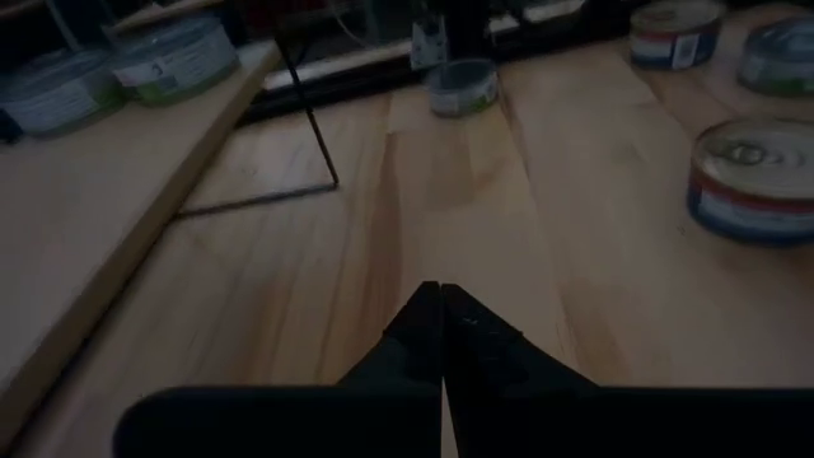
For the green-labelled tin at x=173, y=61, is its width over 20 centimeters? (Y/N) N
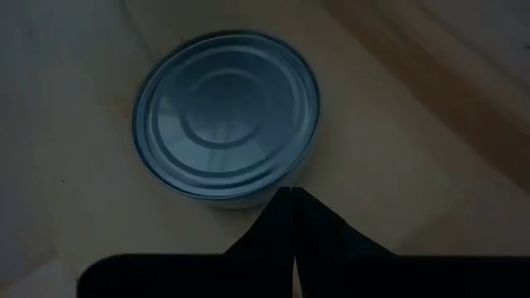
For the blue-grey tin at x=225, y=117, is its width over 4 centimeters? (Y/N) Y
